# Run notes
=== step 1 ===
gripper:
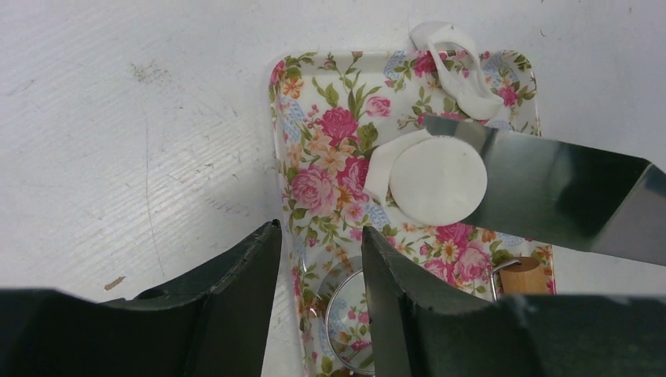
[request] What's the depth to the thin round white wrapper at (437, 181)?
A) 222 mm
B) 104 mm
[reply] A
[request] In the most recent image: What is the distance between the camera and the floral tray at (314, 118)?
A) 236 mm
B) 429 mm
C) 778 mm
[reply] A
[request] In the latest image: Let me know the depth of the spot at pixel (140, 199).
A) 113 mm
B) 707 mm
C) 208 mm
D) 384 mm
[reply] C
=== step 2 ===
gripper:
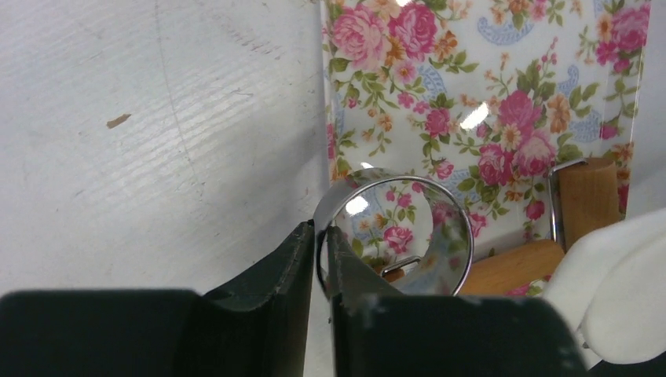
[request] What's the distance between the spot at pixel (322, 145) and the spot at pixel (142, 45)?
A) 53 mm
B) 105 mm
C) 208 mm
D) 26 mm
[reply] B
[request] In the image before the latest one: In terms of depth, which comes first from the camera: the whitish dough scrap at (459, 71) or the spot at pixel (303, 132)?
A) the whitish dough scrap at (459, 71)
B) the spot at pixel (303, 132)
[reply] B
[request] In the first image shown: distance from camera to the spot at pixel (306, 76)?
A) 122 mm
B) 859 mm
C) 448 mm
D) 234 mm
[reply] D
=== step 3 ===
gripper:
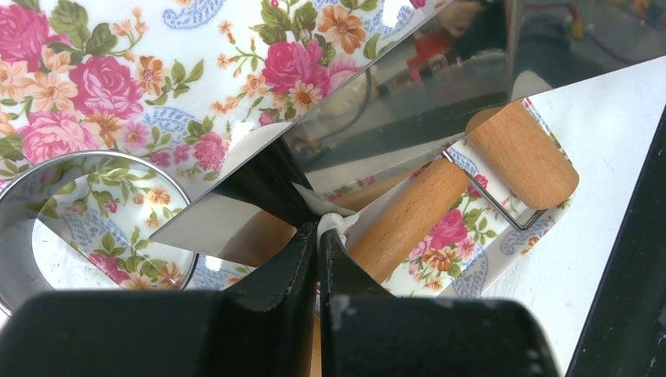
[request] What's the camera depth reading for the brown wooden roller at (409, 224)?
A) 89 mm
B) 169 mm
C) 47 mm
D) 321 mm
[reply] B
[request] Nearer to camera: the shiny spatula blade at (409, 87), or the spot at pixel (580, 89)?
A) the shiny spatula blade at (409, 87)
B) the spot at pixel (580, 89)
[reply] A
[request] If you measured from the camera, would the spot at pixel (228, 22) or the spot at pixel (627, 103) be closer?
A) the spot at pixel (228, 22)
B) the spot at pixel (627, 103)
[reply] A
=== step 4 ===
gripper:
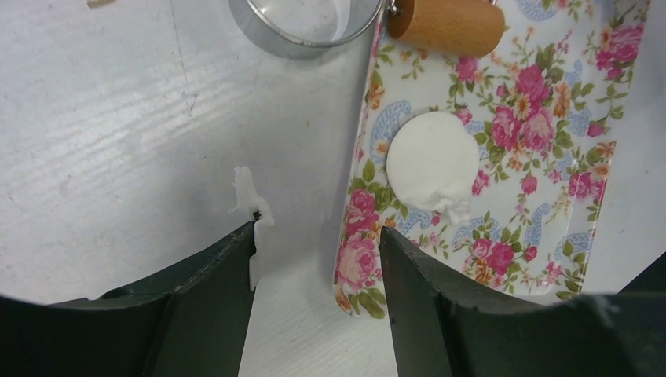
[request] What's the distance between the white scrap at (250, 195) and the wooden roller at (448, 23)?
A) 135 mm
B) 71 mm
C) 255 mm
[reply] A
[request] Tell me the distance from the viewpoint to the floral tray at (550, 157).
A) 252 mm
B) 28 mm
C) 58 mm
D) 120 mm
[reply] A
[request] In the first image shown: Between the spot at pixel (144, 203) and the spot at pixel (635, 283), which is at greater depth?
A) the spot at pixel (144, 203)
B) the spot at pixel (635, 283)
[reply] B
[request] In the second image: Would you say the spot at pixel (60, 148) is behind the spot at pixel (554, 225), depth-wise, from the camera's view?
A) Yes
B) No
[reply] B
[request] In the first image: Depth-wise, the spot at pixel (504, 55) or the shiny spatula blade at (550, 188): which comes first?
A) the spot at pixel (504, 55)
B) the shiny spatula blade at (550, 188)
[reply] B
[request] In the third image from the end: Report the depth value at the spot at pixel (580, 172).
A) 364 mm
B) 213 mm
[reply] B
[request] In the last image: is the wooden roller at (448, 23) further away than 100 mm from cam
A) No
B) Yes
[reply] B
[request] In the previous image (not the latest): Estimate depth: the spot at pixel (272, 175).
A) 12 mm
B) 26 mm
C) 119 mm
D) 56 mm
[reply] C
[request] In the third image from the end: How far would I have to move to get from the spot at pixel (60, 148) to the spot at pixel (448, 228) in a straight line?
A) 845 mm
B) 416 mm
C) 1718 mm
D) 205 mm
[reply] D
